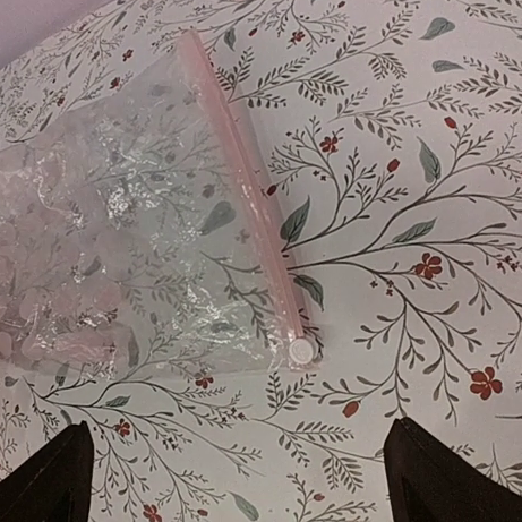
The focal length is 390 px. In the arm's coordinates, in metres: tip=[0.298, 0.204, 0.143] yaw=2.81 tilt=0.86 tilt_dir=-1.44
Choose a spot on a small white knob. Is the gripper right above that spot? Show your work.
Small white knob: pixel (304, 351)
Going straight down, the gripper lands at: (346, 397)
Gap right in the image ≈ -0.025 m
Gap up in the image ≈ 0.029 m
Image right, in the arm's axes = (cos(yaw), sin(yaw)) = (cos(2.81), sin(2.81)) = (-0.946, 0.326)
Image up, in the arm's axes = (-sin(yaw), cos(yaw)) = (-0.326, -0.946)
Move = gap right × image right + gap up × image up = -0.025 × (-0.946, 0.326) + 0.029 × (-0.326, -0.946) = (0.014, -0.036) m
Target = tip + move = (0.298, 0.204) + (0.014, -0.036) = (0.312, 0.168) m
Length of the move = √(0.014² + (-0.036)²) = 0.039 m
Lined up (within 0.02 m)? 0.039 ≥ 0.02, so no
